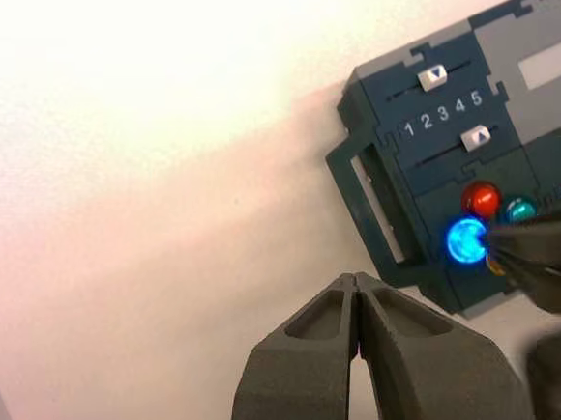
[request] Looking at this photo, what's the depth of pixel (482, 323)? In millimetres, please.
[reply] ~406 millimetres
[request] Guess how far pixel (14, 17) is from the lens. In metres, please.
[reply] ~0.403 metres
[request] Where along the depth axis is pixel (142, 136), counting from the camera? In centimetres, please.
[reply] ~40.4 centimetres
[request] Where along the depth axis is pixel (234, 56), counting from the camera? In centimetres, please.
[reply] ~40.2 centimetres
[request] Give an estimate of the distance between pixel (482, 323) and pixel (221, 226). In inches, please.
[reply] ~11.0 inches
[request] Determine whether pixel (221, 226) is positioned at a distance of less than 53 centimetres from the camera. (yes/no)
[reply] Yes
